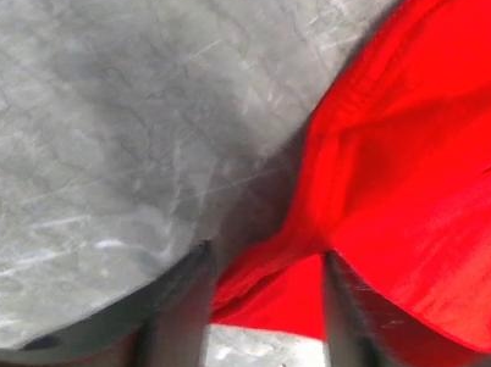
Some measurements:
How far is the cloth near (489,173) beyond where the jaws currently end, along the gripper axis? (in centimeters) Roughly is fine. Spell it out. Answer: four centimetres
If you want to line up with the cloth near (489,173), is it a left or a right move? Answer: right
